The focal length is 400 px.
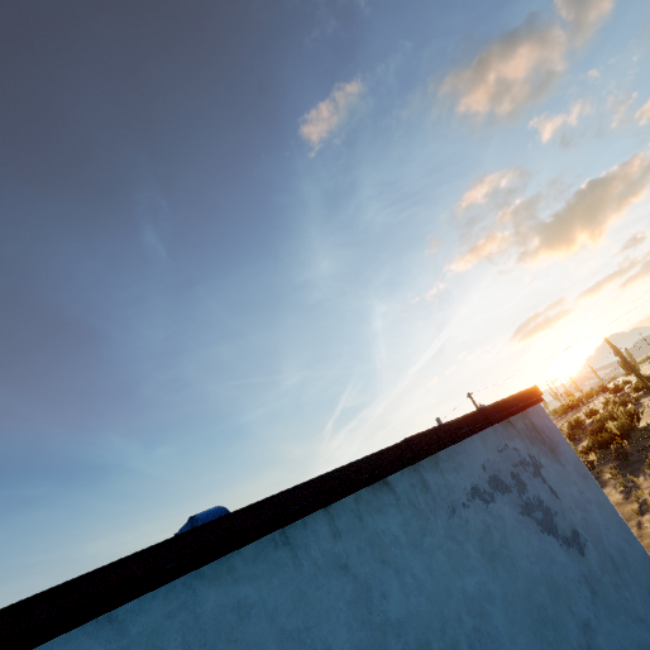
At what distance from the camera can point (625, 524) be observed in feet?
18.0

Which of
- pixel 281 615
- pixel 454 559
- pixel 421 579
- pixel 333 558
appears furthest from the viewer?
pixel 454 559

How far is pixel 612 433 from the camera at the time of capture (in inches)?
1158

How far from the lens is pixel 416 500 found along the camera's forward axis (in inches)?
165

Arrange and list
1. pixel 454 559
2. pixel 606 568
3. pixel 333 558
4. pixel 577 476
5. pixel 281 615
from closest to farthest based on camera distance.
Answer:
pixel 281 615
pixel 333 558
pixel 454 559
pixel 606 568
pixel 577 476

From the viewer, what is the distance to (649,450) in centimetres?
2369

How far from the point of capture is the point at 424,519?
409cm

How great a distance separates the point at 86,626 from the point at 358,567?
2017mm

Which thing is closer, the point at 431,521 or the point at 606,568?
the point at 431,521

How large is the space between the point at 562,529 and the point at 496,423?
4.60 ft

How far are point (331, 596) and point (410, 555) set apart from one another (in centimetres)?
90

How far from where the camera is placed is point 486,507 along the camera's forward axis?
14.9 ft

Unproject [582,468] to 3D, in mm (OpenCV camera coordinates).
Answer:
(3732, 2091, 5792)

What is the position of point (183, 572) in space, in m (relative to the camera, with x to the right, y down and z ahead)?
(-0.98, 1.74, 2.89)

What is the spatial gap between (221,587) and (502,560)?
2948 millimetres

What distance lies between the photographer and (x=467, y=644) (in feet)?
11.6

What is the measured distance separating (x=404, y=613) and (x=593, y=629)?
2.42 m

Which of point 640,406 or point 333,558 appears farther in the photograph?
point 640,406

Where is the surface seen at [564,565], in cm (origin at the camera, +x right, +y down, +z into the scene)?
(273, 275, 457)

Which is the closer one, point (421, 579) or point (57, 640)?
point (57, 640)

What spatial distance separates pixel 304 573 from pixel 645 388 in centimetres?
6478

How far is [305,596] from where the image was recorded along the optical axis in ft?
10.5

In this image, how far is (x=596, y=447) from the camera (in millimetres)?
30221
